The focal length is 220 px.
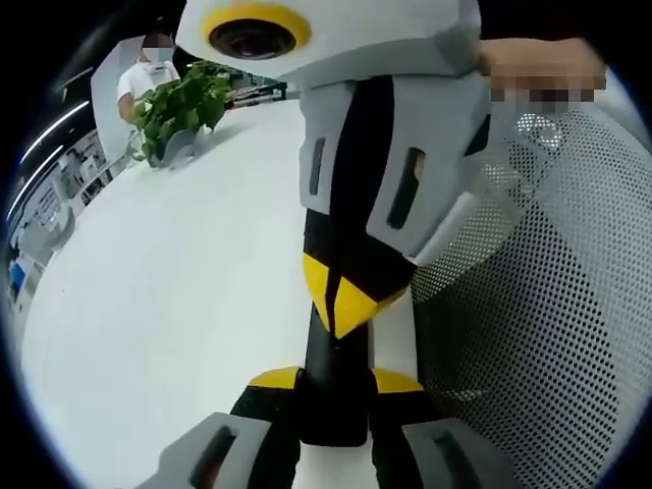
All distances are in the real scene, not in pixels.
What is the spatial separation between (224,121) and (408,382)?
3.693ft

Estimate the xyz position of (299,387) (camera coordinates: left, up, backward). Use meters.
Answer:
(0.018, -0.056, -0.084)

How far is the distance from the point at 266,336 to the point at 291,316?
0.024 meters

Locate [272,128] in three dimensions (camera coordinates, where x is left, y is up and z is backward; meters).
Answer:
(0.191, 0.388, -0.518)

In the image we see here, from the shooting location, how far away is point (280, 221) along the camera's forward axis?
8.72 inches

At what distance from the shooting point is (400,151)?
57 mm

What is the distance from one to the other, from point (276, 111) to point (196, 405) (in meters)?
1.044

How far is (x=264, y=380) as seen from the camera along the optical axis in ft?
0.271

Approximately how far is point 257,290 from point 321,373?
0.299 feet

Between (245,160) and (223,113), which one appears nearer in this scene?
(245,160)

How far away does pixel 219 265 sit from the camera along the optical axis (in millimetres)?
181

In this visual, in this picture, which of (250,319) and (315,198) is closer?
(315,198)

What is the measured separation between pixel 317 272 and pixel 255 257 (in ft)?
0.362

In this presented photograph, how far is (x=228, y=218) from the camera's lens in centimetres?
22.8

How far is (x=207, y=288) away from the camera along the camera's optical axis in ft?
0.536

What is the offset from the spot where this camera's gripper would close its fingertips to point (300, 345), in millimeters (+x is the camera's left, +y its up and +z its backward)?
(23, -6, -12)

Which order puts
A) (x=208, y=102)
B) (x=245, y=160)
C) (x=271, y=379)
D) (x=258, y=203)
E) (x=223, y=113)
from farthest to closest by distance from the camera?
1. (x=223, y=113)
2. (x=208, y=102)
3. (x=245, y=160)
4. (x=258, y=203)
5. (x=271, y=379)

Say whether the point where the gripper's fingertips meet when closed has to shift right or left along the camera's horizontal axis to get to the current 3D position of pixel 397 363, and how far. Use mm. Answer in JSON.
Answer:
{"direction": "right", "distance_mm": 41}

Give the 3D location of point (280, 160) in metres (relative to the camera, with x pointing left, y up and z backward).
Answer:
(0.101, 0.179, -0.338)

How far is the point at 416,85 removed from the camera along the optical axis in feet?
0.145

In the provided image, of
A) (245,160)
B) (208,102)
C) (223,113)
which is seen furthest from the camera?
(223,113)

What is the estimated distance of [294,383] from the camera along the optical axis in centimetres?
8.4

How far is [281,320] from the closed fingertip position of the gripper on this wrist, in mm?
46

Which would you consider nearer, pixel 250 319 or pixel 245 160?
pixel 250 319

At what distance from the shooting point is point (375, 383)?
0.086 metres

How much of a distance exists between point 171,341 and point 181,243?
0.123 meters

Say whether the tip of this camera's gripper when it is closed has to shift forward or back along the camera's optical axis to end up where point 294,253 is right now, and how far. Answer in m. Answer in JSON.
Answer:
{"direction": "forward", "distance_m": 0.067}
